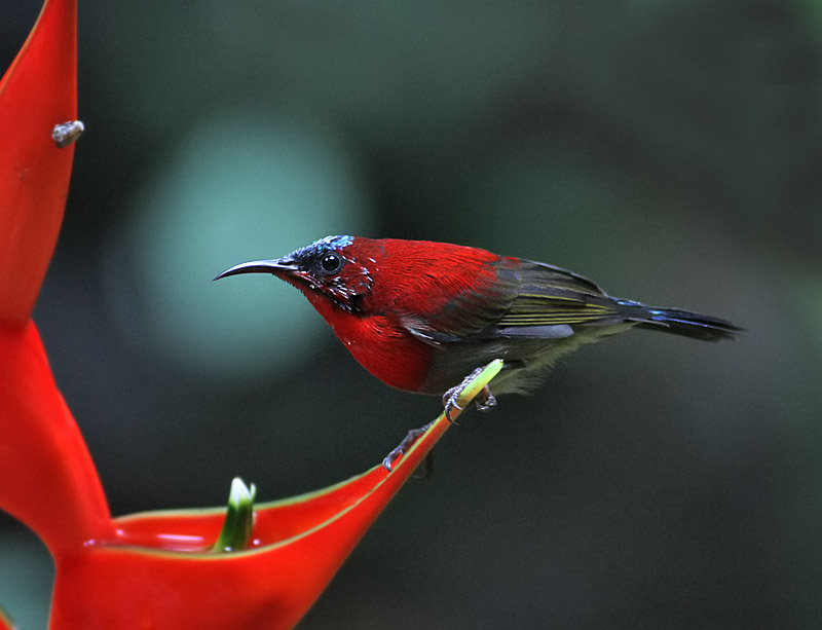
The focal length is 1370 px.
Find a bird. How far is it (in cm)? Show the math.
Position in the image: (461, 309)
Endpoints: (219, 276), (741, 330)
Apparent span = sqrt((741 - 219)^2 + (330 - 276)^2) = 525 px
Real span ≈ 10.6 cm
Depth = focal length * real span / apparent span = 1370 * 10.6 / 525 = 27.7 cm
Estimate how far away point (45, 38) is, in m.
0.213
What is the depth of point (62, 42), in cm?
21.4
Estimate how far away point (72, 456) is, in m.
0.248
